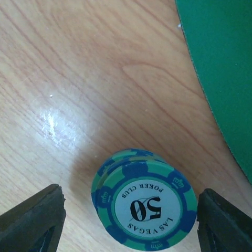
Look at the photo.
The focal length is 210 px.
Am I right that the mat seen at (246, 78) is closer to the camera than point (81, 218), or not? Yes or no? yes
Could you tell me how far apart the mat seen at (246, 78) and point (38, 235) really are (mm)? around 101 millimeters
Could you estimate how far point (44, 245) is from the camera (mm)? around 80 millimeters
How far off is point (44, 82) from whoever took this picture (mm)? around 98 millimeters
